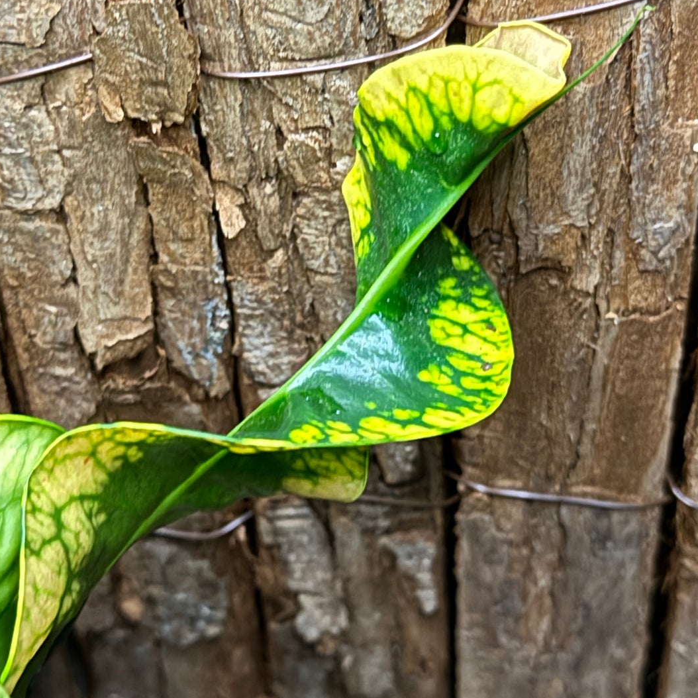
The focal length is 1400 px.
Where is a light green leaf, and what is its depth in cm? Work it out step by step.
Position in the image: (361, 371)
Edges: (8, 687), (565, 39)
Size in the image = sqrt((565 - 8)^2 + (687 - 39)^2) = 854 px
Actual size ≈ 19.0 cm
Depth = focal length * actual size / size in the image = 1400 * 19.0 / 854 = 31.1 cm
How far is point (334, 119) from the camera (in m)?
0.346
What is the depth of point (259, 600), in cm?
43.0
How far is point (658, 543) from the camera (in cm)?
41.0
